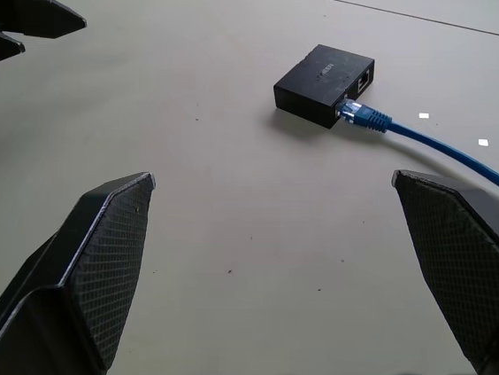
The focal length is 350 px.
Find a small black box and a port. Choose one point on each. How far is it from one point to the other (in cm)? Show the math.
Small black box: at (329, 74), depth ≈ 23.3 cm
Port: at (363, 81), depth ≈ 23.4 cm
Offset in the image plane ≈ 2.3 cm
Depth offset = 23.4 − 23.3 = 0.1 cm
Total distance = √(offset in the image plane² + depth offset²) = √(2.3² + 0.1²) = 2.3 cm
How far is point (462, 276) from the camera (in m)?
0.07
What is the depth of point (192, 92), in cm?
28.4
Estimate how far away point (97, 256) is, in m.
0.07
